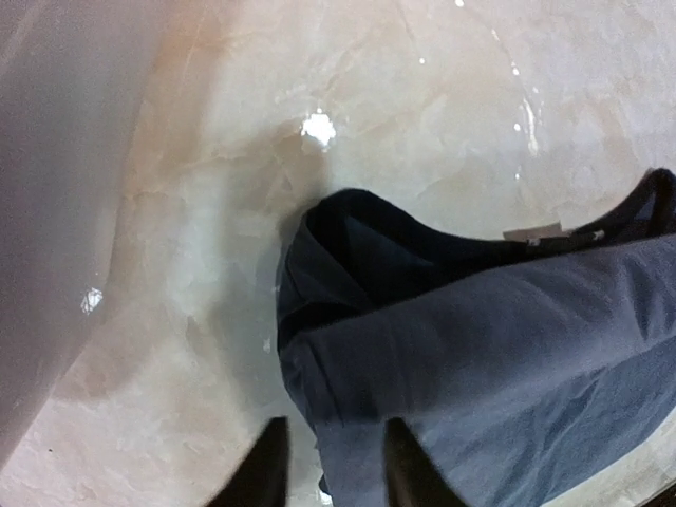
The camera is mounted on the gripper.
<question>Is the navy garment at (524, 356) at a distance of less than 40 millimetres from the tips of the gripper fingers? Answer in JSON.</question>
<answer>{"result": false}</answer>
